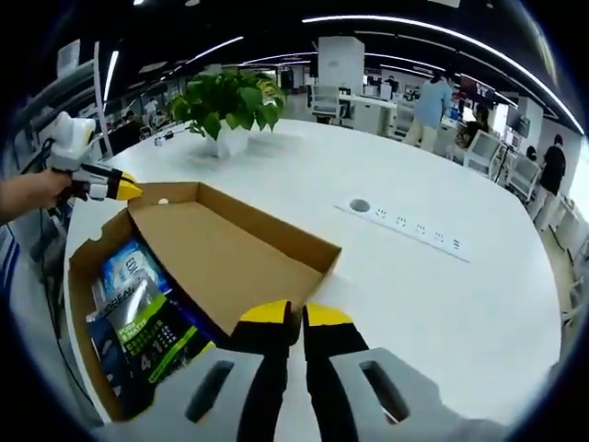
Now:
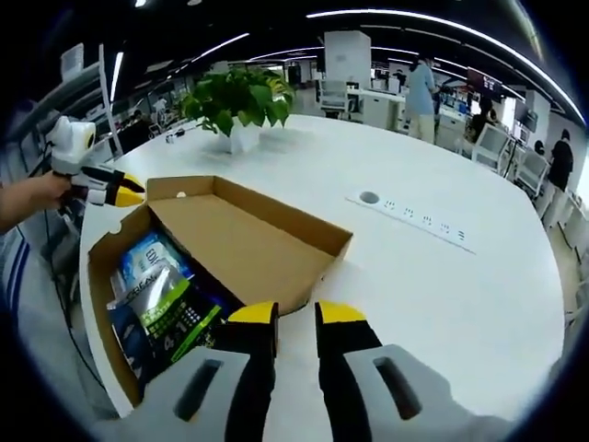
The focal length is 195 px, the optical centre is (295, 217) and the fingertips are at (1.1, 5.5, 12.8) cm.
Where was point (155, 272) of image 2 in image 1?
[132, 284]
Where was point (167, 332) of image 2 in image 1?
[143, 350]
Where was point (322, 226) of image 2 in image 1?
[310, 241]
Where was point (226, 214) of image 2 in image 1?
[208, 223]
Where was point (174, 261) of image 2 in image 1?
[153, 272]
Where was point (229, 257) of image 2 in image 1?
[207, 273]
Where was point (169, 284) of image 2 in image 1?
[146, 299]
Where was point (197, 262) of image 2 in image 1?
[173, 278]
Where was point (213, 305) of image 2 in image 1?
[190, 325]
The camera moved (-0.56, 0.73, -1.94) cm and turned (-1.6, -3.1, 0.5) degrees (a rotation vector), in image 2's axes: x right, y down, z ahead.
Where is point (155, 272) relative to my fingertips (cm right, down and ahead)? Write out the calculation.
In image 1: (132, 284)
Lens distortion: too large to triangulate
Depth by eye ≈ 19.4 cm
Right of the camera ≈ -18.0 cm
Down from the camera ≈ 7.0 cm
From the fingertips = (right, down, depth) - fingertips = (-18.0, 7.0, 19.4) - (1.1, 5.5, 12.8) = (-19.1, 1.5, 6.6) cm
Would closing now pinch that exact spot? no
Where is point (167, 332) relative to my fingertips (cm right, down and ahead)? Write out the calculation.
In image 1: (143, 350)
Lens distortion: too large to triangulate
Depth by eye ≈ 12.8 cm
Right of the camera ≈ -11.9 cm
Down from the camera ≈ 10.7 cm
From the fingertips = (right, down, depth) - fingertips = (-11.9, 10.7, 12.8) - (1.1, 5.5, 12.8) = (-13.0, 5.2, 0.0) cm
Would closing now pinch that exact spot? no
